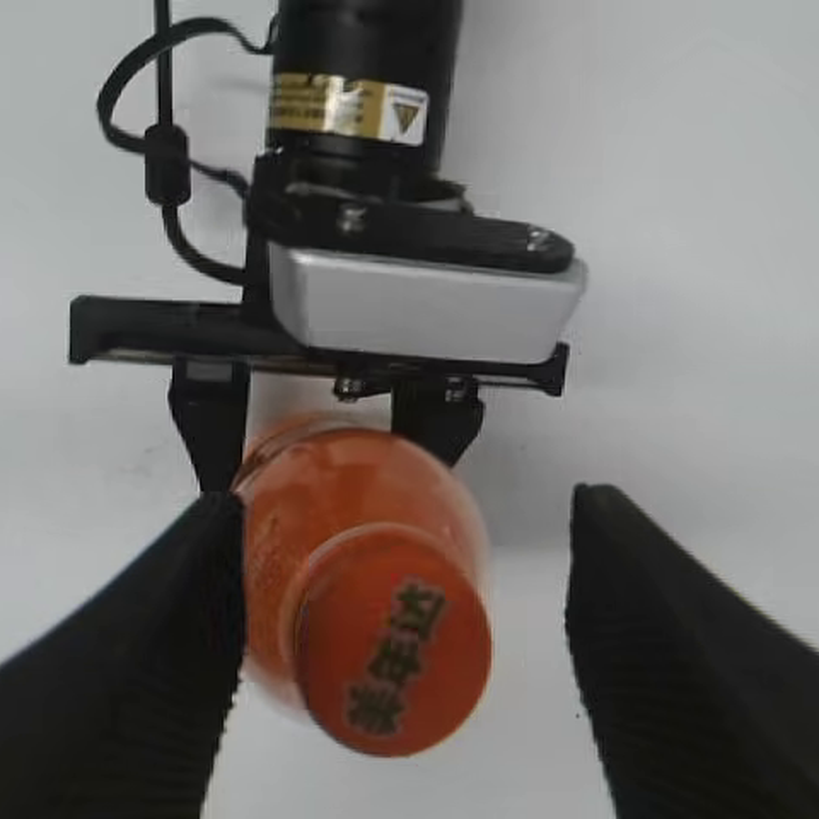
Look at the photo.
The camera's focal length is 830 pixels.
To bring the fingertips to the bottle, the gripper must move 1 millimeter to the left, 35 millimeters down and 17 millimeters forward.
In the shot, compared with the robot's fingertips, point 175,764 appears lower.
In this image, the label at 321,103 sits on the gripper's left.
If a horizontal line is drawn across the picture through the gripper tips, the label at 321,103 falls above it.
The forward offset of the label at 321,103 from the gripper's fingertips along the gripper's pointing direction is 206 millimeters.
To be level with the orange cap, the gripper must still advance 20 millimeters.
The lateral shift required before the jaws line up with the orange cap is 3 millimeters to the left.
